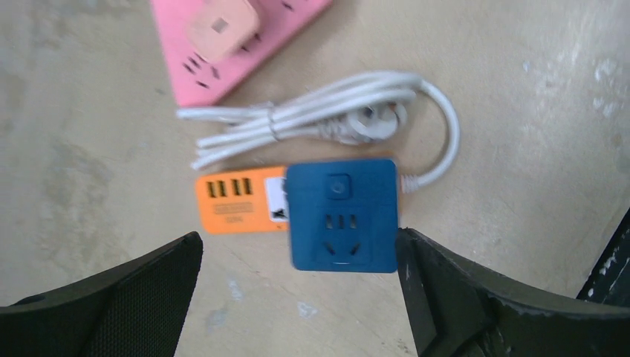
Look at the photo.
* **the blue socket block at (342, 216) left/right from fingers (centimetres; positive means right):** 2
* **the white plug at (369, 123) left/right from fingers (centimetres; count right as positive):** 4
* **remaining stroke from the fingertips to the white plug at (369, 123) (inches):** 3
